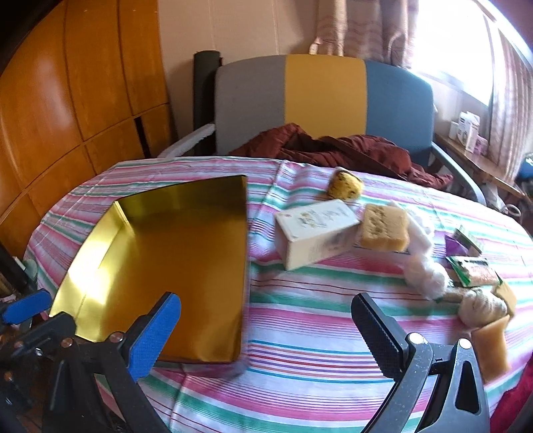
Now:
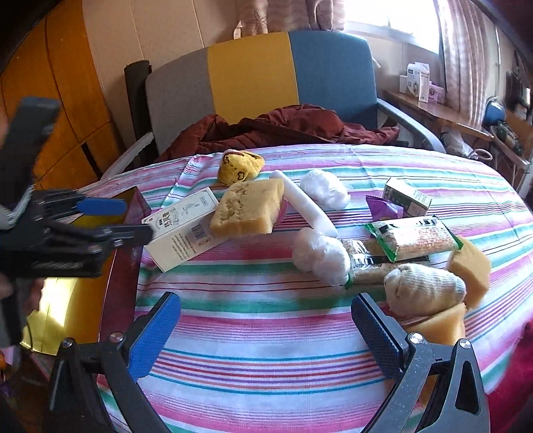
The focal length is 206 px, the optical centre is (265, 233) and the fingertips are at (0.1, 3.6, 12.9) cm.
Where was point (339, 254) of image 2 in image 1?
[442, 276]
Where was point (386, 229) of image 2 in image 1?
[462, 262]
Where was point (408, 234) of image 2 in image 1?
[475, 269]
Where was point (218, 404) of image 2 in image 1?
[356, 395]
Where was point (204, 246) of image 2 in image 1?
[331, 253]
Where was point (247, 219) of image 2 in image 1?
[395, 238]
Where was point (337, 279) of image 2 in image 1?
[435, 295]
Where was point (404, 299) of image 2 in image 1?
[476, 310]
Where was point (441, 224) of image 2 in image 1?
[490, 265]
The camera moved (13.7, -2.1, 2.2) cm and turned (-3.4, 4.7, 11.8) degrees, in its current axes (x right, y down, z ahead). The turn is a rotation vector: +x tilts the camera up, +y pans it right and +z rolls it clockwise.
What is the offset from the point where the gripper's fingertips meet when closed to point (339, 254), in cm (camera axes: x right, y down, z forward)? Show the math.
Match in image 1: (442, 276)
Lens distortion: too large to triangulate
Depth by eye ≈ 17.5 cm
Right of the camera ≈ 6.6 cm
Down from the camera ≈ 1.9 cm
From the fingertips = (right, down, depth) − fingertips = (6.6, 1.9, 17.5) − (0.1, 3.6, 12.9) = (6.5, -1.7, 4.6) cm
If I closed now, would that point be between the fingertips? no
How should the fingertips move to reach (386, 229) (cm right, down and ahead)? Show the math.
Match in image 1: (462, 262)
Lens distortion: too large to triangulate
Depth by eye ≈ 18.7 cm
Right of the camera ≈ 12.6 cm
Down from the camera ≈ -0.4 cm
From the fingertips = (right, down, depth) − fingertips = (12.6, -0.4, 18.7) − (0.1, 3.6, 12.9) = (12.5, -4.0, 5.8) cm
If I closed now, would that point be between the fingertips? no
